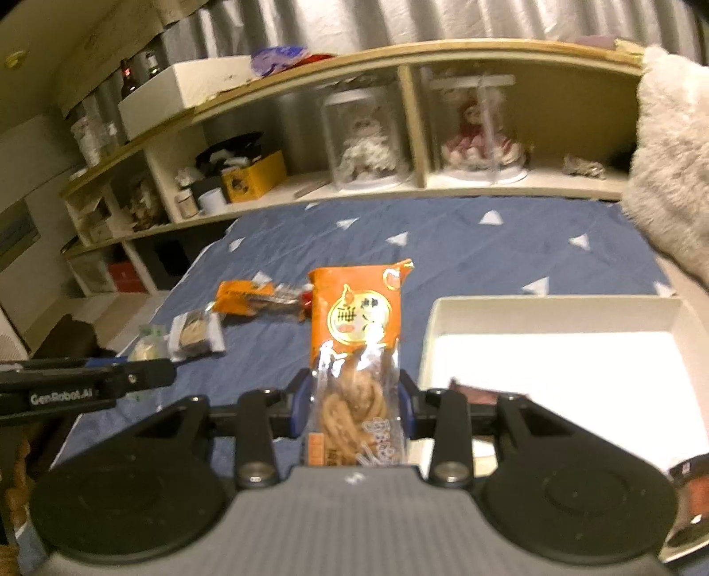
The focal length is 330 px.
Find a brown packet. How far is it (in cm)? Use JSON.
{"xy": [353, 425], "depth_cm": 12.1}
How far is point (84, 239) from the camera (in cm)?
106.7
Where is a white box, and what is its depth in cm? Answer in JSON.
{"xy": [185, 84], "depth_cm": 55.2}
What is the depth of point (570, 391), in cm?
26.5
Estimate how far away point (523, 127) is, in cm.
67.2
